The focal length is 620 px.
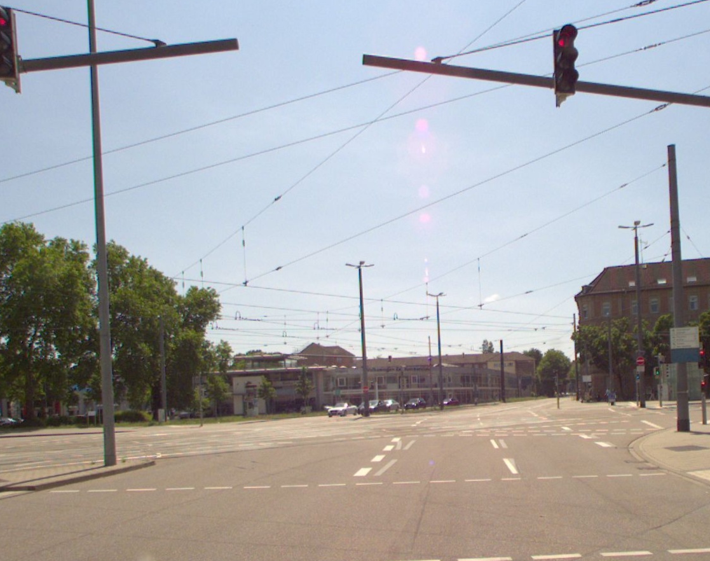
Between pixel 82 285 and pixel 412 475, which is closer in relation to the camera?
pixel 412 475

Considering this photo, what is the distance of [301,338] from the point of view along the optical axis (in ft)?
123

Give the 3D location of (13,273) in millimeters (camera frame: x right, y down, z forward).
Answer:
(-29706, -95, 59431)

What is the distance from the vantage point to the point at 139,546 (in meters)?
6.61

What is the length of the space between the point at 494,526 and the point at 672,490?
4248mm

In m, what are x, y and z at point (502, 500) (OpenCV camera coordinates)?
(2.18, 3.18, 8.53)

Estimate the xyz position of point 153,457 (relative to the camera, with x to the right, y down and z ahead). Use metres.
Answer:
(-5.93, 5.24, 18.56)

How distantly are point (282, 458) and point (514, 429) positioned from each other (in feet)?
40.3

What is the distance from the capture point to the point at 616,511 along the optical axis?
289 inches

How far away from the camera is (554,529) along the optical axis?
6493 mm

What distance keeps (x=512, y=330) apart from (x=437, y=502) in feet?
107

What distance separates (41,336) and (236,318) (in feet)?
151

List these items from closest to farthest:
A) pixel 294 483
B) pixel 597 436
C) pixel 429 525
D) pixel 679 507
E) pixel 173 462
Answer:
pixel 429 525
pixel 679 507
pixel 294 483
pixel 173 462
pixel 597 436

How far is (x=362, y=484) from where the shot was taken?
11116 millimetres

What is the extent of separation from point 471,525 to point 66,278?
61453mm

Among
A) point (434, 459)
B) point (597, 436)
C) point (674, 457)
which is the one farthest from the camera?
point (597, 436)

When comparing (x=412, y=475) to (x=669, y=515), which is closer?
(x=669, y=515)

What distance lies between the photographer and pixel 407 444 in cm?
1972

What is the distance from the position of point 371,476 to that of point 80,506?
208 inches

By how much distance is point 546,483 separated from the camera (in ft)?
33.7

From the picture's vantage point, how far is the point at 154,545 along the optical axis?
6.70 meters

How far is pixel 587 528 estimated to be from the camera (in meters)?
6.54

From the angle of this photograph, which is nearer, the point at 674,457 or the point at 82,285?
the point at 674,457
